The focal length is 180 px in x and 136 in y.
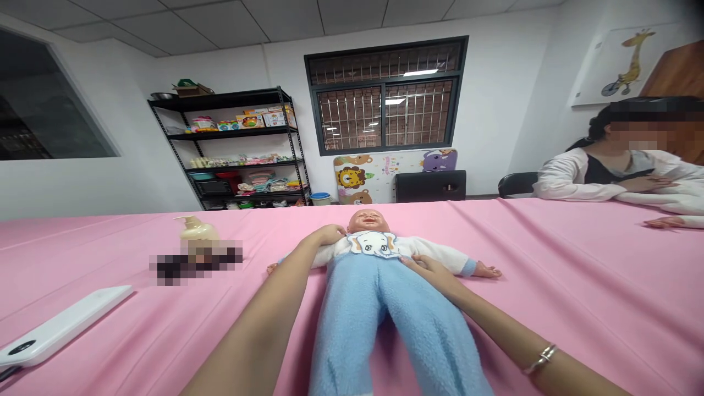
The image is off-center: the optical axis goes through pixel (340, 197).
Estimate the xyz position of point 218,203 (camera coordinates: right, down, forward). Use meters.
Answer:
(-1.994, 0.123, 2.874)

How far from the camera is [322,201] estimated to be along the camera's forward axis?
2.307 m

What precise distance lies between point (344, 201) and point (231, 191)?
161.4 centimetres

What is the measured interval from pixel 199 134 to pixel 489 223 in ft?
9.504

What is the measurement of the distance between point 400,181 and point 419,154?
20.59 inches

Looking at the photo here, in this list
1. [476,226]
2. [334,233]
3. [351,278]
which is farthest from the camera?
[476,226]

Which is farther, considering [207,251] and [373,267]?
[207,251]

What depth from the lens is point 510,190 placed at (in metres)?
1.204

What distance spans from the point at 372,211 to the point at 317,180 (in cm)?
197.6

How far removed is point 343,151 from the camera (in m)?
2.181

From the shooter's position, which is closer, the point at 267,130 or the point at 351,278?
the point at 351,278

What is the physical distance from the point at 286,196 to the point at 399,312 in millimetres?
2267

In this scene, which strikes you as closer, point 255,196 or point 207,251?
point 207,251

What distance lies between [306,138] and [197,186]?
6.058 feet

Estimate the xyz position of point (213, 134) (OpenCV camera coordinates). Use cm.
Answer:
(-151.6, -100.6, 210.0)

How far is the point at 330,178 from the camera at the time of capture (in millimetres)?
2329

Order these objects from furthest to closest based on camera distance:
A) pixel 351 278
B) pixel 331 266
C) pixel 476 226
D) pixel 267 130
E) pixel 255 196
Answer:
pixel 255 196 → pixel 267 130 → pixel 476 226 → pixel 331 266 → pixel 351 278

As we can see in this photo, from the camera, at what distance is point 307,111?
82.32 inches

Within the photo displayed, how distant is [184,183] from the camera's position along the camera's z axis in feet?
7.889

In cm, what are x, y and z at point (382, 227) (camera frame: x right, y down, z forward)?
(10.5, 10.0, 44.0)

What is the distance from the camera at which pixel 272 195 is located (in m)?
2.379

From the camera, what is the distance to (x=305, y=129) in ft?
6.953

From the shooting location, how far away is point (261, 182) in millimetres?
2360
